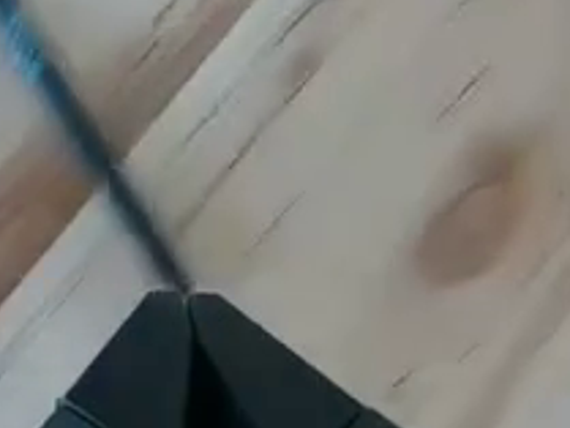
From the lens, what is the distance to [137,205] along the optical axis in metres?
0.16

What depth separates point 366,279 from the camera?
183 millimetres

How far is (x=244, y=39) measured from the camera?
0.557 feet

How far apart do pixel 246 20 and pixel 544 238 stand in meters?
0.08

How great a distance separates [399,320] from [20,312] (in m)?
0.08

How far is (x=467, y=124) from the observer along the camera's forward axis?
0.19m

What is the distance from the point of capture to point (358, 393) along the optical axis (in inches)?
7.24

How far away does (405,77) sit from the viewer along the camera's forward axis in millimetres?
183

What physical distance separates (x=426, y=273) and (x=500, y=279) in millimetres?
17

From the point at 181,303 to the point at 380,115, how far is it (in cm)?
9.0

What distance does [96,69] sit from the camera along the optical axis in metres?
0.16

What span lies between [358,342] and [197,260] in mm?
38

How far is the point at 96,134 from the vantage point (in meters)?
0.16

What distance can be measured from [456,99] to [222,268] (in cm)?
6.0

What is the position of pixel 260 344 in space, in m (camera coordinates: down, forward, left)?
(0.013, 0.092, 0.003)

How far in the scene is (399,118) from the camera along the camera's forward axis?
183 millimetres

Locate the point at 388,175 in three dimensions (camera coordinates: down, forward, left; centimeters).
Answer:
(-0.8, 18.3, -2.0)

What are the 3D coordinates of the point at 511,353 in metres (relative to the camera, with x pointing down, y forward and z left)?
(0.029, 0.197, -0.046)
